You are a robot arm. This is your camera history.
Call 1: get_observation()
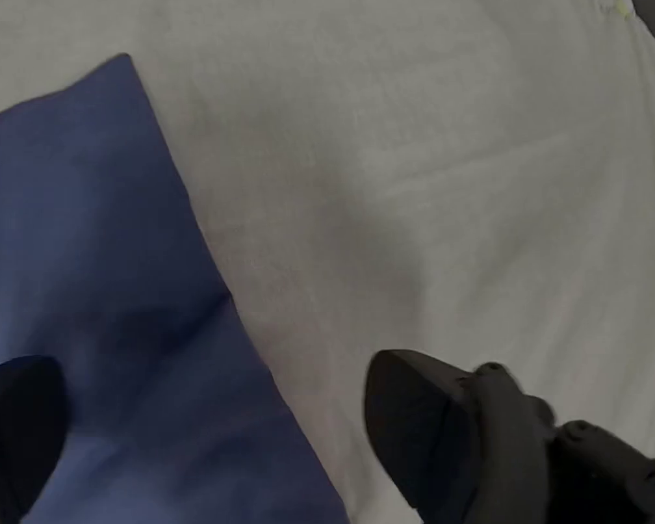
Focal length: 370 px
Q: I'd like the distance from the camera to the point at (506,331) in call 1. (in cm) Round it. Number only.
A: 15
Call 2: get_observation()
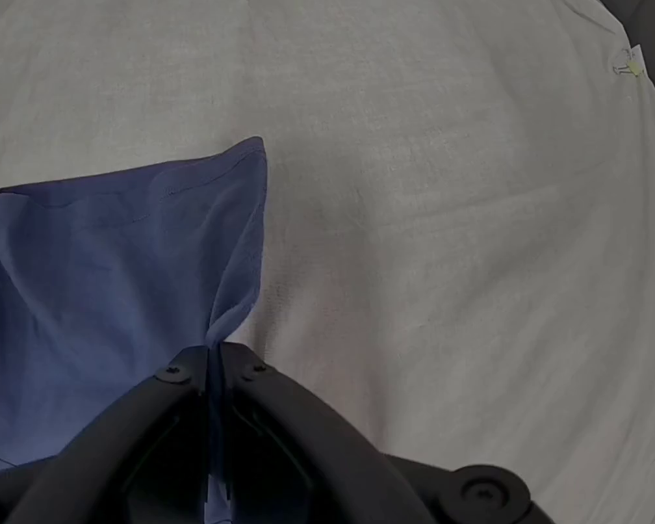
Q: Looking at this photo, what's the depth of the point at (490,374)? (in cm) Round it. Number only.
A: 19
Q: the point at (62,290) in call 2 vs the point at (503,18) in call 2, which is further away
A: point at (503,18) in call 2
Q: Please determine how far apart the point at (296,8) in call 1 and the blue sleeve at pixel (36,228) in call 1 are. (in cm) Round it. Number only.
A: 16
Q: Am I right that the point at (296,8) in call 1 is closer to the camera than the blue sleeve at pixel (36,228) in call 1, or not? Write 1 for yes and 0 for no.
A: 0
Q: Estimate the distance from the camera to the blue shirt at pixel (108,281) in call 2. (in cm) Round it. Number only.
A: 15
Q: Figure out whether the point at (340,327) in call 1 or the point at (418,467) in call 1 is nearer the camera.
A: point at (418,467) in call 1
